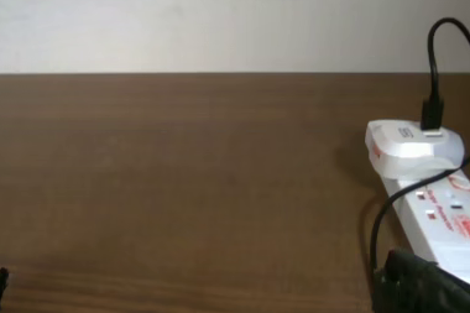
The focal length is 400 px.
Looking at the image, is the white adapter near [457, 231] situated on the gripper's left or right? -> right
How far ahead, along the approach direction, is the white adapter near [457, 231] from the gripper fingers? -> 157 millimeters
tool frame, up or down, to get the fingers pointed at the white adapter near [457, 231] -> down
